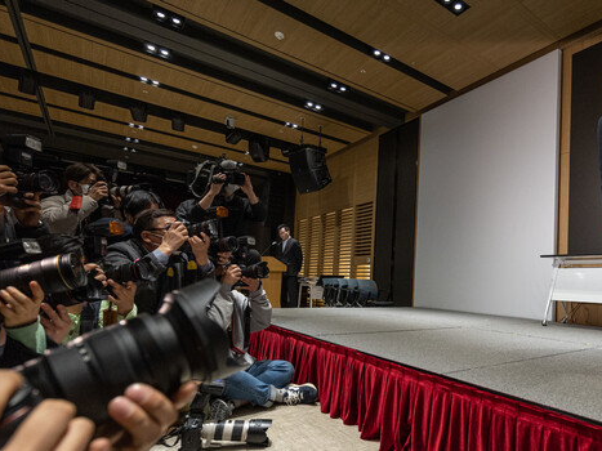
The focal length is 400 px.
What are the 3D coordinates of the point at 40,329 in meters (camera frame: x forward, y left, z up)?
(1.12, 0.67, -0.27)

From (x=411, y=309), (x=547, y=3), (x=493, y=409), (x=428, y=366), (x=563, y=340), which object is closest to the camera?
(x=493, y=409)

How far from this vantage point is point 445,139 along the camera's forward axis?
5545mm

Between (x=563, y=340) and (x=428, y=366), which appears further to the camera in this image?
(x=563, y=340)

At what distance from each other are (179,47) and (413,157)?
360cm

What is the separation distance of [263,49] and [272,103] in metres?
1.33

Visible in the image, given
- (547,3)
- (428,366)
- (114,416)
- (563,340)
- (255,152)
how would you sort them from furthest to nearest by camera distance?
(255,152) → (547,3) → (563,340) → (428,366) → (114,416)

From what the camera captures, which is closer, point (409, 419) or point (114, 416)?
point (114, 416)

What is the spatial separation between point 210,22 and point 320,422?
4.01 meters

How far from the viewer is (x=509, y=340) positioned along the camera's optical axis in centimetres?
242

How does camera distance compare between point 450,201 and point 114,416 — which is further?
point 450,201

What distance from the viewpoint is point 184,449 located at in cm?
156

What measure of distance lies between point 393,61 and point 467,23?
40.5 inches

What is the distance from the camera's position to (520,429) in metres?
1.23

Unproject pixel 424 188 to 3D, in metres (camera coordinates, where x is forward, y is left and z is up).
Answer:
(5.87, -1.88, 0.56)

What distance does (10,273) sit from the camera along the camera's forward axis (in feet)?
3.02

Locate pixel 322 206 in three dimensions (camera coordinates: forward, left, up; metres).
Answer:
(8.68, -0.50, 0.41)

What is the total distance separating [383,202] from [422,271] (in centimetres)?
154

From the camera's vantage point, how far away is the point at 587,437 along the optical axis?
1.05m

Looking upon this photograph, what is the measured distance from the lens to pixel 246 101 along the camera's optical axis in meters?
6.06

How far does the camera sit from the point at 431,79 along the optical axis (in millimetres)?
5205

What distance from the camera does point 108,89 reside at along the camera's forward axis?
6.00 meters

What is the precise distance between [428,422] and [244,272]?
1.02 meters
